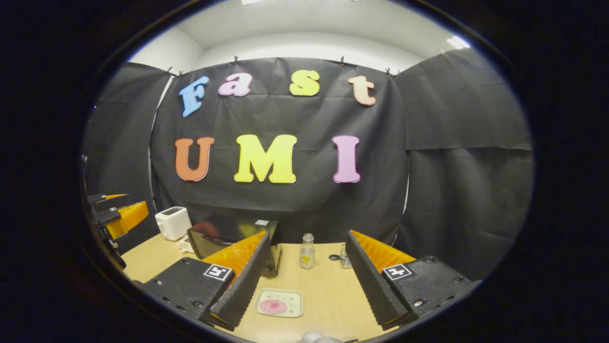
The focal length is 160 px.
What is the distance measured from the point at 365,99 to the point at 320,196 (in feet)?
2.651

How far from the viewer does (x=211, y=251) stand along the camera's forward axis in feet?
1.453

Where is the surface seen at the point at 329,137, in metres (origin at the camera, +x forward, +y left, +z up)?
(0.852, -0.138, 0.249)

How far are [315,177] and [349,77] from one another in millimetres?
892

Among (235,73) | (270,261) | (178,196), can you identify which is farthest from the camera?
(235,73)

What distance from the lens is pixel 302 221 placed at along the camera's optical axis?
83.0 centimetres

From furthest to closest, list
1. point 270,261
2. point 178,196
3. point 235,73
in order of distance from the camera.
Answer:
point 235,73 > point 178,196 > point 270,261

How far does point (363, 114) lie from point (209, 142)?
3.253ft

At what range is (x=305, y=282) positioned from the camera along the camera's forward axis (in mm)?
443

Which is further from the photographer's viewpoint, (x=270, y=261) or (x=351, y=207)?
(x=351, y=207)

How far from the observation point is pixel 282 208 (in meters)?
0.826

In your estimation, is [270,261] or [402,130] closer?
[270,261]

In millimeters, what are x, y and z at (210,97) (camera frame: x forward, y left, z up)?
(750, 644, 600)

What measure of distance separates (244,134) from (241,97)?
1.005 feet

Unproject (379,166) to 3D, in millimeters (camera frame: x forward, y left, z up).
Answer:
(853, -455, 61)

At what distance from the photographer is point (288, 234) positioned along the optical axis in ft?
2.710

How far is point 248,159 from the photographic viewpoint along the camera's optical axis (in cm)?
82.5

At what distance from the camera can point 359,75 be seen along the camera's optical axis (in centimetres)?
87.6

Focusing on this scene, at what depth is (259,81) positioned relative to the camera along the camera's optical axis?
82.2cm

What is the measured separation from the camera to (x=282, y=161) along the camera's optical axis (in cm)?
83.4

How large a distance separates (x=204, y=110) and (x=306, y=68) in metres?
0.783

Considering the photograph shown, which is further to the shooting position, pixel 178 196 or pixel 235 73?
pixel 235 73

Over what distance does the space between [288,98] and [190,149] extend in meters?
0.709
